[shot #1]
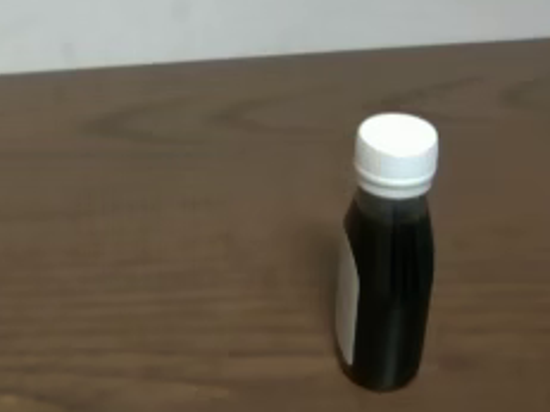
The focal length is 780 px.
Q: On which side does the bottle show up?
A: right
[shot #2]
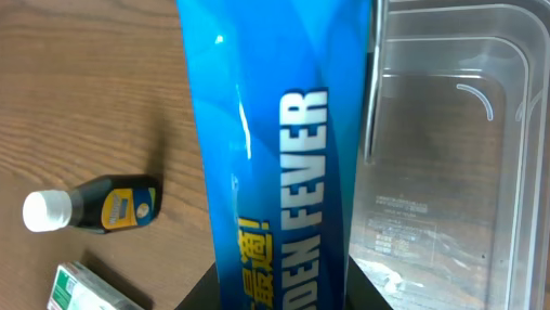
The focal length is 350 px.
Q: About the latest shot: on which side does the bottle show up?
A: left
